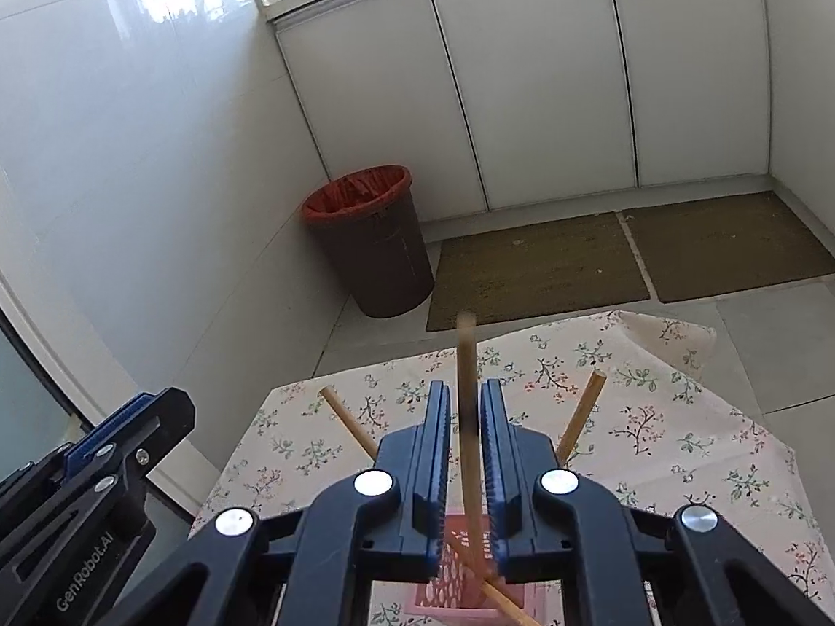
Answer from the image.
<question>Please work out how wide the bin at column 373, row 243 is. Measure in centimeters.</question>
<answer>22.7 centimeters</answer>
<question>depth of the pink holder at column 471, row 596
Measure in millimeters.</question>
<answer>253 millimeters</answer>
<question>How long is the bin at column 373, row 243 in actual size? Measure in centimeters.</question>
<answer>37.1 centimeters</answer>
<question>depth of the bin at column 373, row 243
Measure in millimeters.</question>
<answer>942 millimeters</answer>
